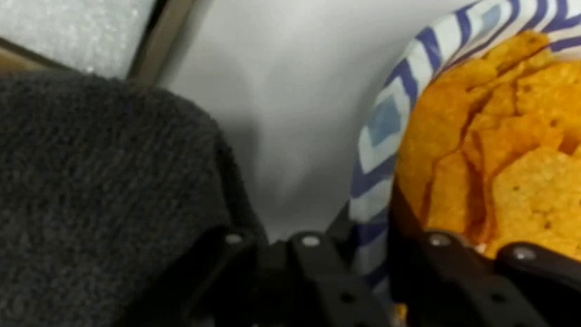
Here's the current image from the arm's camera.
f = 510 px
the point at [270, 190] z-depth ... 0.186 m
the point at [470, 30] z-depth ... 0.147 m
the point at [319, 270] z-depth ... 0.112 m
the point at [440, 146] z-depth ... 0.167 m
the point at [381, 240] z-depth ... 0.139 m
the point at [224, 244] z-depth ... 0.122 m
